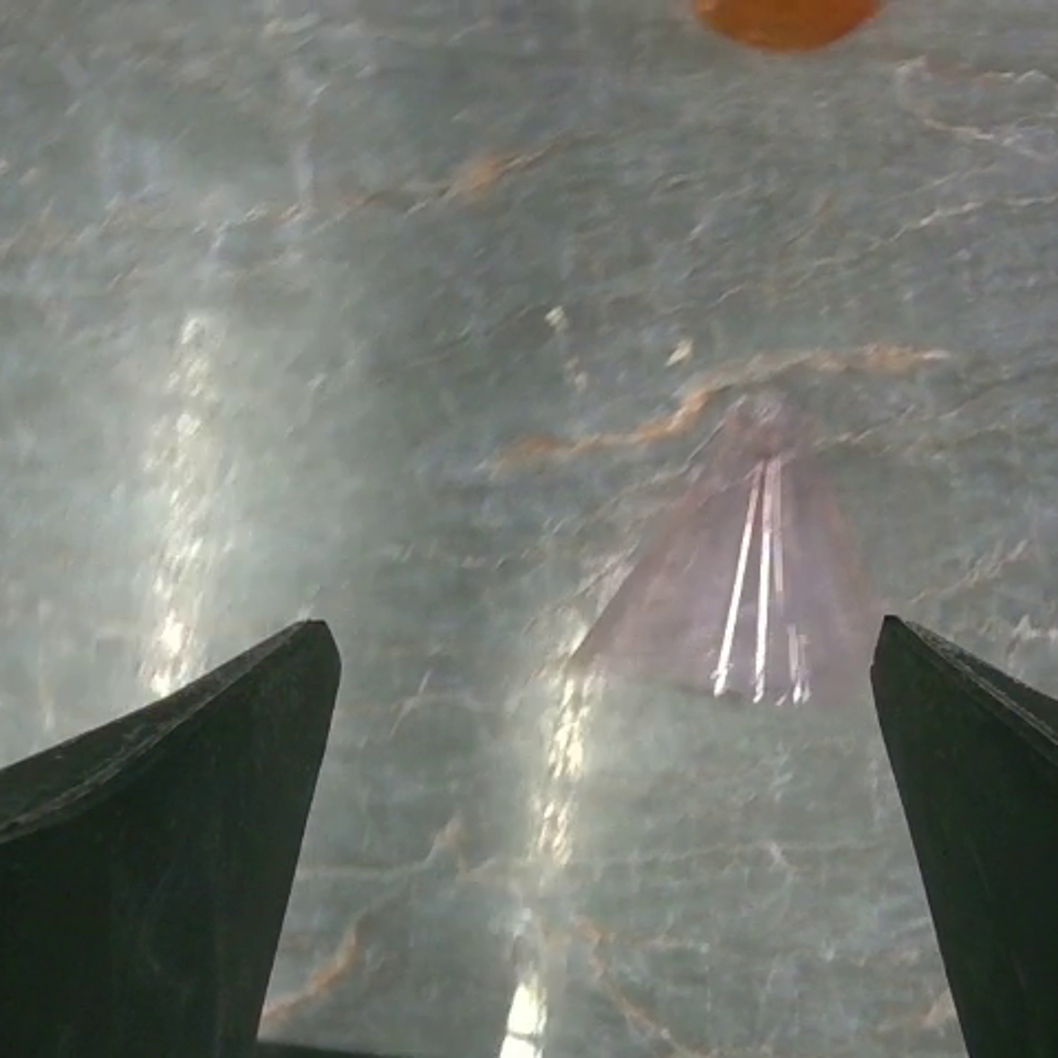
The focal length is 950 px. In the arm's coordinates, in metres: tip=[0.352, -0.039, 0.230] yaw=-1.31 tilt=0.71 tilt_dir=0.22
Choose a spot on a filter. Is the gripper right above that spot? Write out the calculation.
Filter: pixel (739, 618)
Where the gripper would land: (586, 478)
Gap right in the image ~ 0.059 m
Gap up in the image ~ -0.057 m
Image right, in the arm's axes = (cos(yaw), sin(yaw)) = (cos(-1.31), sin(-1.31)) = (0.258, -0.966)
Image up, in the arm's axes = (-sin(yaw), cos(yaw)) = (0.966, 0.258)
Move = gap right * image right + gap up * image up = 0.059 * (0.258, -0.966) + (-0.057) * (0.966, 0.258) = (-0.040, -0.072) m
Target = tip + move = (0.352, -0.039) + (-0.040, -0.072) = (0.312, -0.111) m
Distance to move = sqrt((-0.040)**2 + (-0.072)**2) = 0.082 m
Lined up (within 0.02 m)? 0.082 >= 0.02, so no
